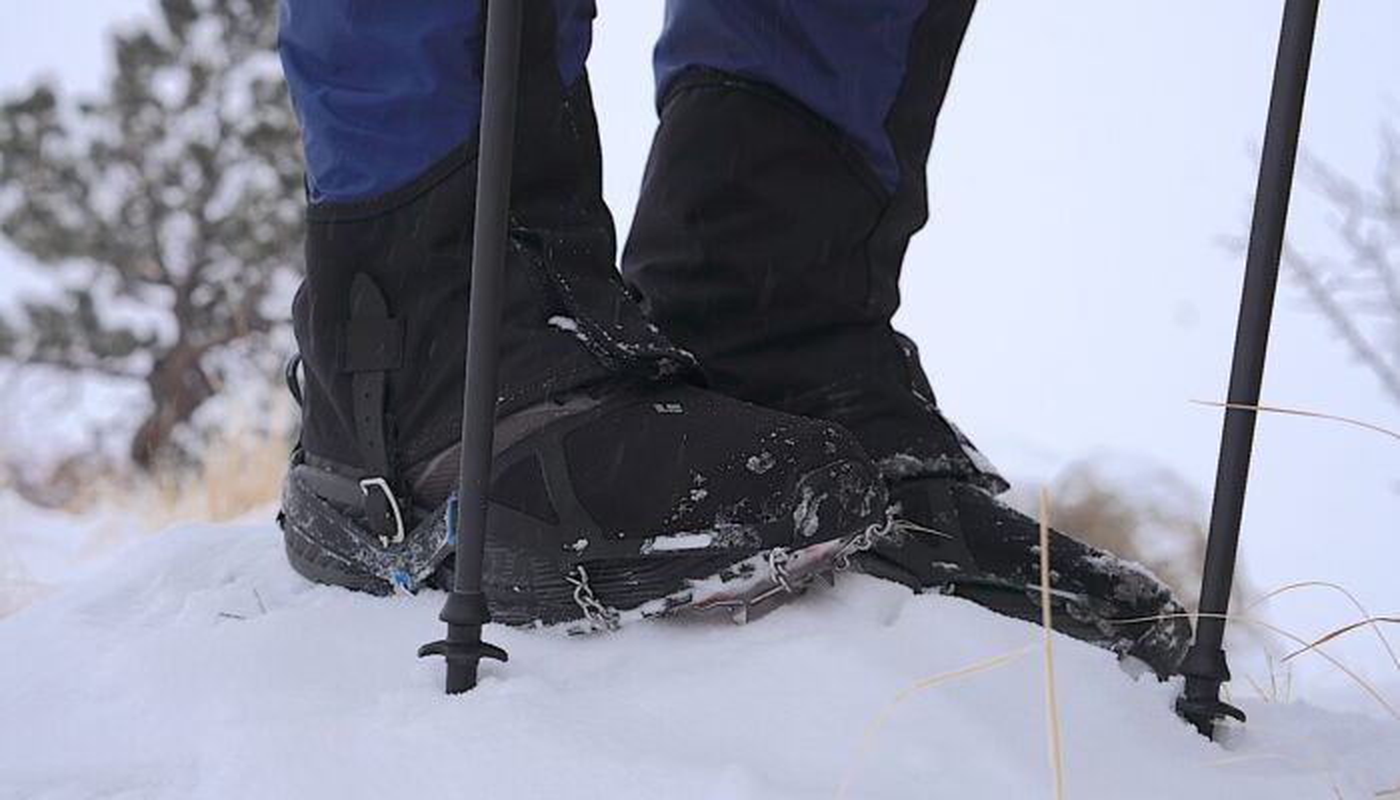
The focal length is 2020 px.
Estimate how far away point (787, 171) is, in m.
1.296
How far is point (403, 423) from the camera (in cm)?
116.2
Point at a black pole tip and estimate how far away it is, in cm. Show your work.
Location: (463, 641)
Endpoints: (461, 693), (467, 593)
Size in the image = √((467 - 461)² + (693 - 593)²) = 100 px
Real size ≈ 4.9 cm
Distance = focal length × real size / size in the image = 2020 × 4.9 / 100 = 99.0 cm
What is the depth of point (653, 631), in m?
1.079
